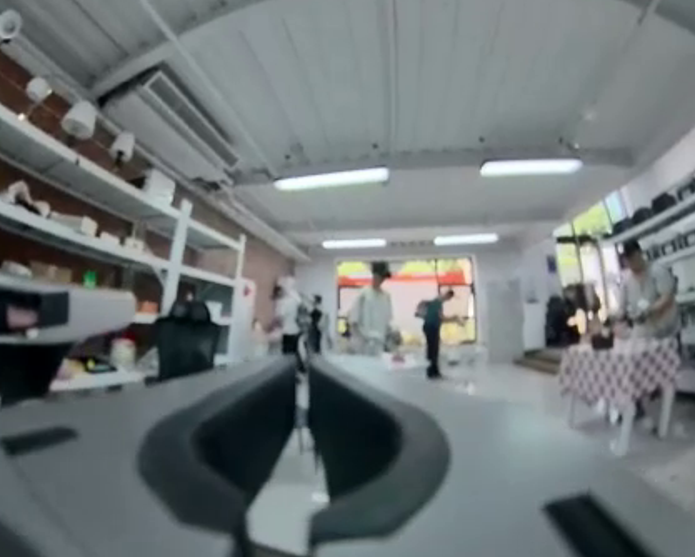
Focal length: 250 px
The surface at column 187, row 287 sits deeper in the scene than the surface at column 420, row 70, by 1.03 m.
In this photo, of the surface at column 95, row 379 and the surface at column 325, row 144, the one closer to the camera is the surface at column 95, row 379.
The distance between the camera and the surface at column 440, row 149 comes out to 2.55 m.
Of the surface at column 124, row 150 and the surface at column 247, row 339, the shallower in depth is the surface at column 124, row 150.
The distance of the surface at column 95, row 379 from the surface at column 124, row 150 is about 1.52 m.
